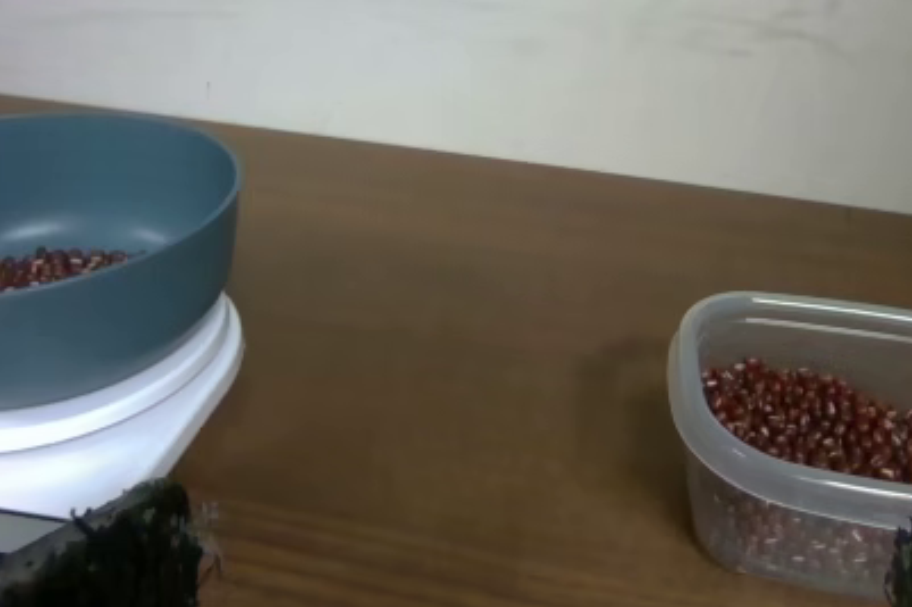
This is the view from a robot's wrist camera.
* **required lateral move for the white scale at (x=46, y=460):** left
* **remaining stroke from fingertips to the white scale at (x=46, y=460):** 146 millimeters
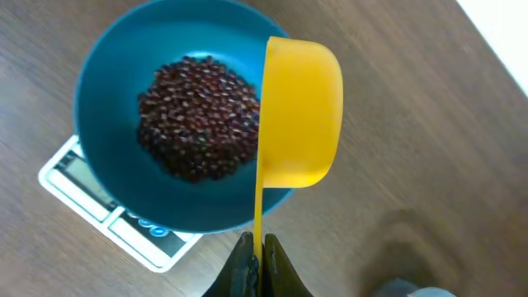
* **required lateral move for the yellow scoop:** right
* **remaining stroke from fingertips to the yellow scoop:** 25 millimeters
